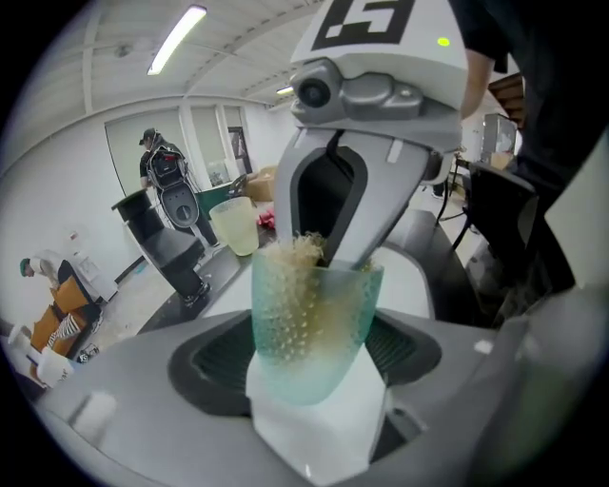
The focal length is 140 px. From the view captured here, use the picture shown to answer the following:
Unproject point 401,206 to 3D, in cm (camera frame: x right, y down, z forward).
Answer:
(5.2, -2.0, 7.1)

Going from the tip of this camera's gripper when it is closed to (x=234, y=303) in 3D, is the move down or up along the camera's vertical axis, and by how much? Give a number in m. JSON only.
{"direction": "down", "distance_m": 0.044}

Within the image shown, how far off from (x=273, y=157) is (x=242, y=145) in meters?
1.035

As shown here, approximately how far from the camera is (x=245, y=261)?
0.840 feet

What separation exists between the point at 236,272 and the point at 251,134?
4440 mm

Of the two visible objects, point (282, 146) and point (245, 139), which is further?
point (282, 146)

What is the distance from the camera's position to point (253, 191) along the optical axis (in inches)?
106.31

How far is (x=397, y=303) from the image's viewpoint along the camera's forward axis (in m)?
0.162

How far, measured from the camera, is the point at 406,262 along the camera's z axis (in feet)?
0.692

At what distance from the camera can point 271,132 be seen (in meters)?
3.663

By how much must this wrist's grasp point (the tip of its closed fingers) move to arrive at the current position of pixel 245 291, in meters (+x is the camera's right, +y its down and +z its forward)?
(-0.112, 0.029, 0.106)

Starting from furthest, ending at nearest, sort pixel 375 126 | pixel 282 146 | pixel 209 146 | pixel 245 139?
pixel 282 146 > pixel 245 139 > pixel 209 146 > pixel 375 126

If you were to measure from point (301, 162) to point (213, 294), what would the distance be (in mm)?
224

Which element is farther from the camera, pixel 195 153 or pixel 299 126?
pixel 195 153

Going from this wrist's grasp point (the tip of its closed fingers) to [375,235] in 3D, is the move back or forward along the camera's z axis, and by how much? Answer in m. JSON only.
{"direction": "back", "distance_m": 0.030}

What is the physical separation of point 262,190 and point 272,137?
2.457 meters

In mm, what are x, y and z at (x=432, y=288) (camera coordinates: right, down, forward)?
(179, 68, 163)

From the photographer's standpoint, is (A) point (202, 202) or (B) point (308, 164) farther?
(A) point (202, 202)

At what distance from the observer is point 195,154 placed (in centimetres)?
229.7

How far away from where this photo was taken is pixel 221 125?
2530 mm

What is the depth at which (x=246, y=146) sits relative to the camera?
3278mm

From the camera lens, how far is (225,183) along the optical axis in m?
3.108

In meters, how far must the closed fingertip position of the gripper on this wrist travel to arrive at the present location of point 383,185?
0.099

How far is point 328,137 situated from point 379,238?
8.2 cm

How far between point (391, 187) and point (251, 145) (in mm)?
4444

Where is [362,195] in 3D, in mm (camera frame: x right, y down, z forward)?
(32, -28, 81)

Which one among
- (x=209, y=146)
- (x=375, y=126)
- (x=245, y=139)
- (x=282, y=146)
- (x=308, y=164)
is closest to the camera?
(x=375, y=126)
